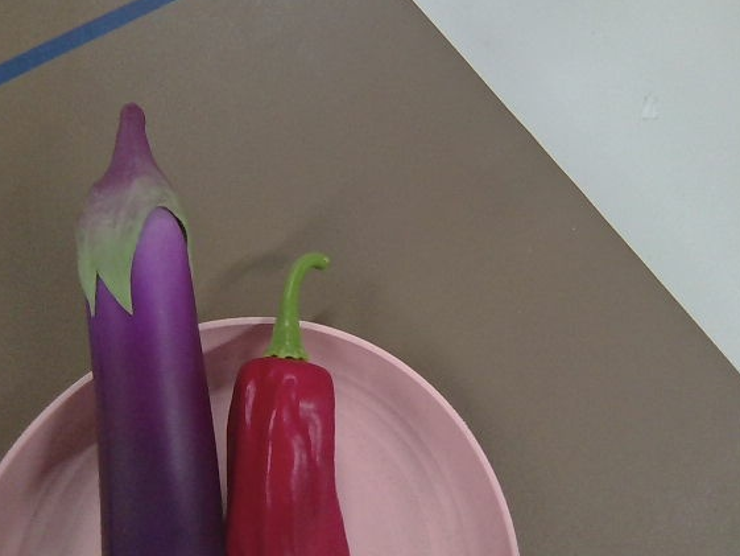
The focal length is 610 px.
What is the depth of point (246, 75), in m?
0.306
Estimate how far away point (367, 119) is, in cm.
30.8
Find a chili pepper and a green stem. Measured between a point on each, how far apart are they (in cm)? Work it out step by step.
Chili pepper: pixel (284, 513), depth ≈ 20.3 cm
Green stem: pixel (286, 345), depth ≈ 22.9 cm
Gap in the image plane ≈ 5.1 cm
Depth gap = 22.9 - 20.3 = 2.6 cm
Total distance = √(gap in the image plane² + depth gap²) = √(5.1² + 2.6²) = 5.7 cm
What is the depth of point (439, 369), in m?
0.273
